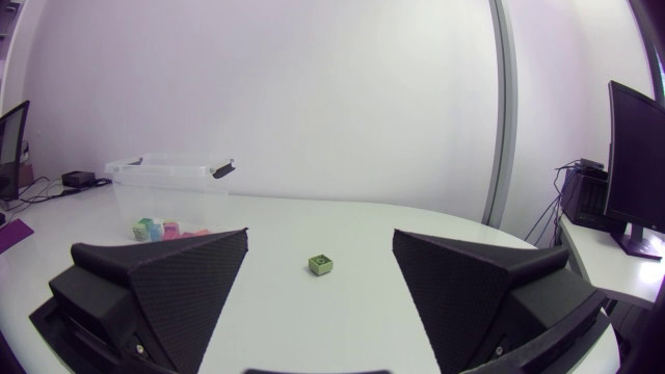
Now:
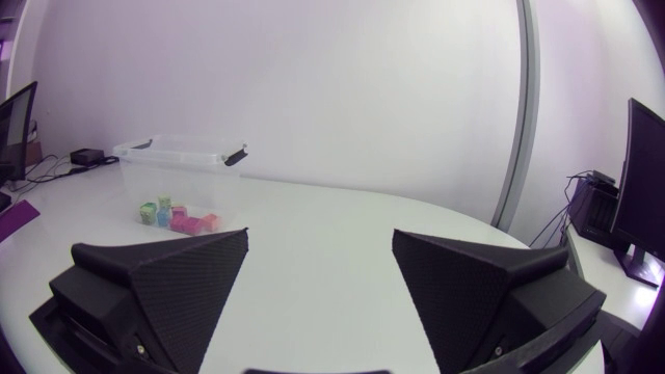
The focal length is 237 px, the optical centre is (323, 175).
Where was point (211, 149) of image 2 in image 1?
[200, 162]
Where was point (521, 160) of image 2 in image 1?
[505, 157]
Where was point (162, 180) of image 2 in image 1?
[153, 196]
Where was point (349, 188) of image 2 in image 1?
[338, 199]
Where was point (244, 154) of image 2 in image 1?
[232, 168]
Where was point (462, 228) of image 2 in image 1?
[453, 228]
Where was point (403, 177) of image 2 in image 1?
[390, 184]
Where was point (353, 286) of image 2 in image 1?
[347, 290]
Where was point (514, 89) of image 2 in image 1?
[495, 90]
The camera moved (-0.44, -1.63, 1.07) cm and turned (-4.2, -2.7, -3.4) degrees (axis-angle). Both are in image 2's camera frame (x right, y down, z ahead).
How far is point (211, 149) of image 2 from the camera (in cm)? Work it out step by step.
Same point in image 1: (200, 162)
Lens distortion: too large to triangulate
Depth ≈ 52.3 cm
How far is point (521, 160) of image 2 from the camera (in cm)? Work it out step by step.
Same point in image 1: (505, 157)
Lens distortion: too large to triangulate
Depth ≈ 50.9 cm
